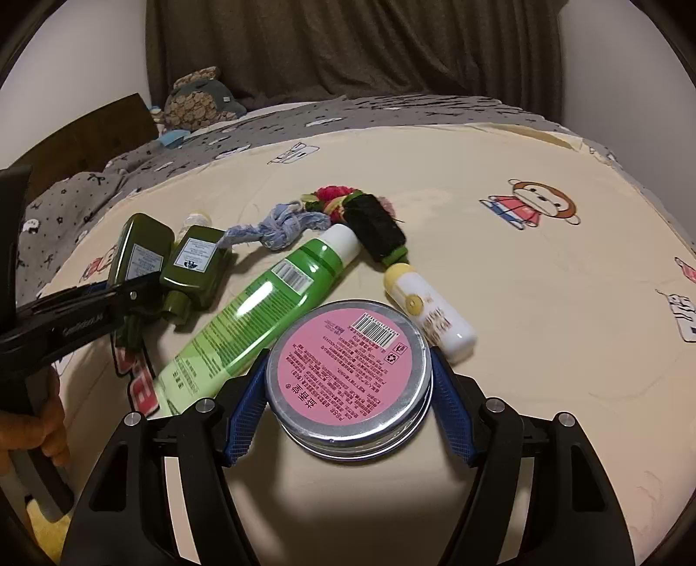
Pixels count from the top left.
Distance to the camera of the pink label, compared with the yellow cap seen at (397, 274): closer.
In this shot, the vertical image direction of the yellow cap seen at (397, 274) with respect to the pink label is up.
